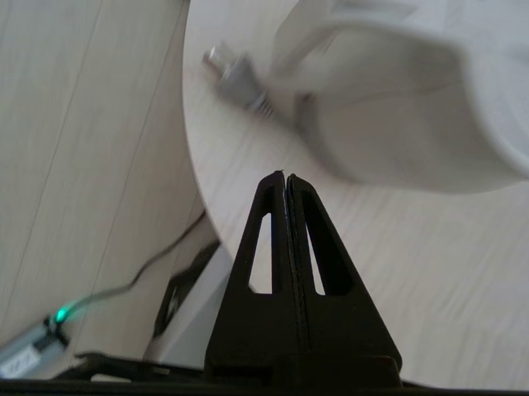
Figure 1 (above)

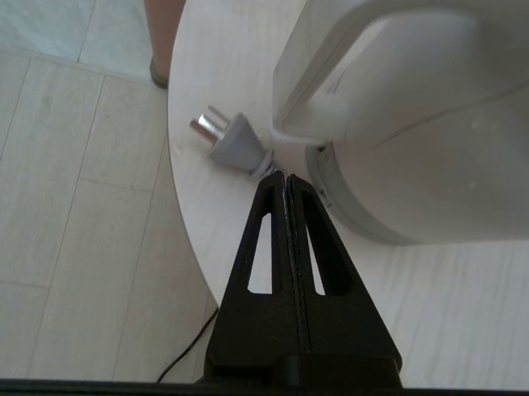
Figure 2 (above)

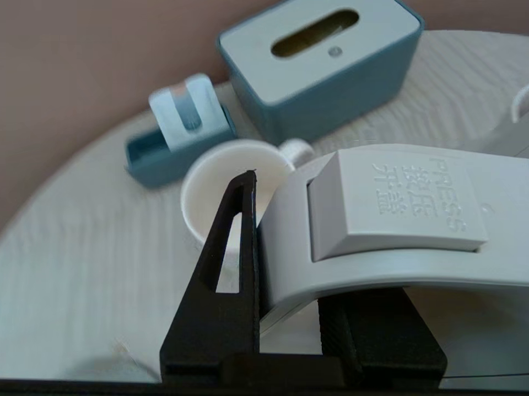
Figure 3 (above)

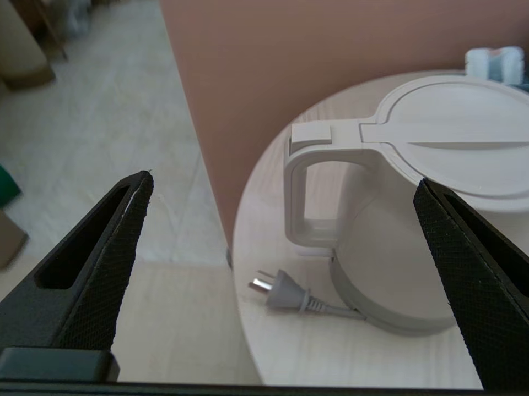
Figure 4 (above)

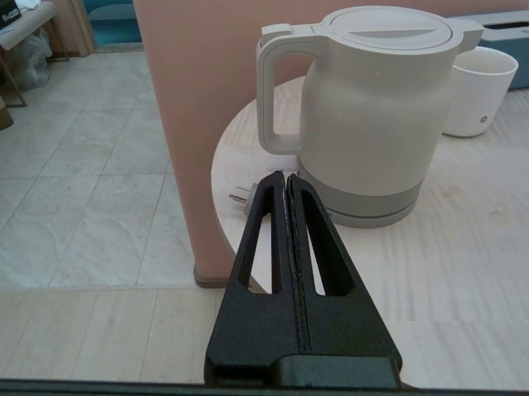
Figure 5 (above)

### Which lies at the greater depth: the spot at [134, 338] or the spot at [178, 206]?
spot at [178, 206]

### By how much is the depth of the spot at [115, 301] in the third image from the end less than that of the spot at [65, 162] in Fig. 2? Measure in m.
0.605

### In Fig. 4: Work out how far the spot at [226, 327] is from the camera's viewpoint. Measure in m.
1.113

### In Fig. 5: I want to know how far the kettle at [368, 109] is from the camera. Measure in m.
0.309

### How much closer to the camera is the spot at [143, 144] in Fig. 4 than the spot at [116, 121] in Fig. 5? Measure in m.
0.364

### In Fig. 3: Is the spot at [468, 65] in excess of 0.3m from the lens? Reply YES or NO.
YES.

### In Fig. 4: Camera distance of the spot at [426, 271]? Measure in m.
0.258

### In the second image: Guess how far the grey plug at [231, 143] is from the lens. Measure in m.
0.237

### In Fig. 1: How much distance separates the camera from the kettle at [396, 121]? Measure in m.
0.225

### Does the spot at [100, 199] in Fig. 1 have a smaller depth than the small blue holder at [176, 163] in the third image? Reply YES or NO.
NO.

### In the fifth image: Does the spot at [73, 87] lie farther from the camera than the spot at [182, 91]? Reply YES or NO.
YES.

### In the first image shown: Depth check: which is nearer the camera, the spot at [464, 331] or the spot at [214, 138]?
spot at [214, 138]

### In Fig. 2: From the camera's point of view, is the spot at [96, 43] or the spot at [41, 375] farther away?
spot at [96, 43]

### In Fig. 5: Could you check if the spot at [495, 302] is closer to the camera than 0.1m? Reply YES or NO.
NO.

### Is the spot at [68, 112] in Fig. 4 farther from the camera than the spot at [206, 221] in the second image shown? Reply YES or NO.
YES.

